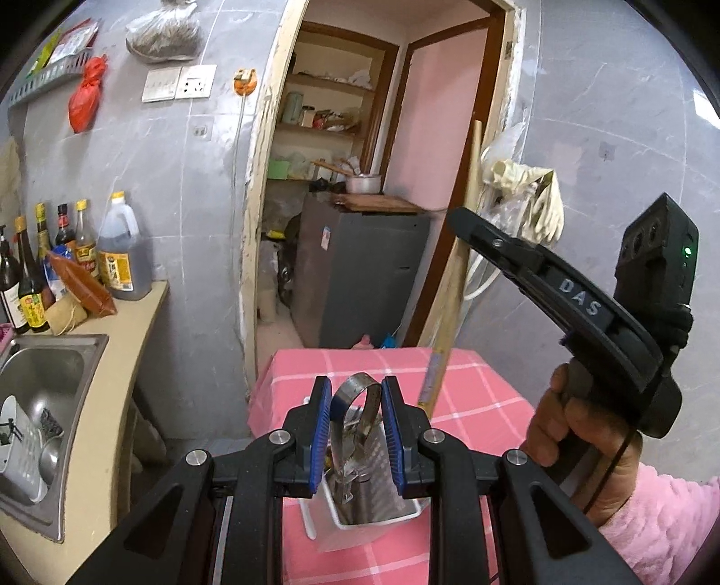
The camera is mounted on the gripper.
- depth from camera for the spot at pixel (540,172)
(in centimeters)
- 61.6 cm
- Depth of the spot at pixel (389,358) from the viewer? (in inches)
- 20.6 in
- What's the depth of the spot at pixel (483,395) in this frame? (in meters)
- 0.484 m
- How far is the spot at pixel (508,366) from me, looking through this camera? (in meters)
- 0.889 m
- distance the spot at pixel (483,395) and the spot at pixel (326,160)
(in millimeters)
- 1896 mm
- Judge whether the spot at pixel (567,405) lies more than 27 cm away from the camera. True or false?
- false
